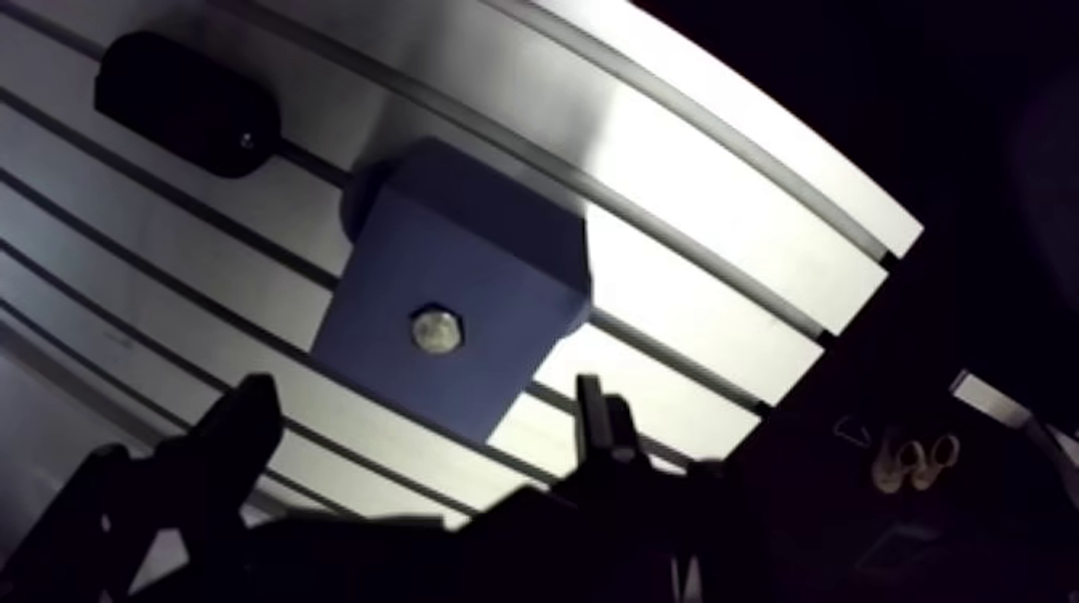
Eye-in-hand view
Query: Quick check: the bolt at (435, 323) wider than 30 millimetres?
a) Yes
b) No
Result: b) No
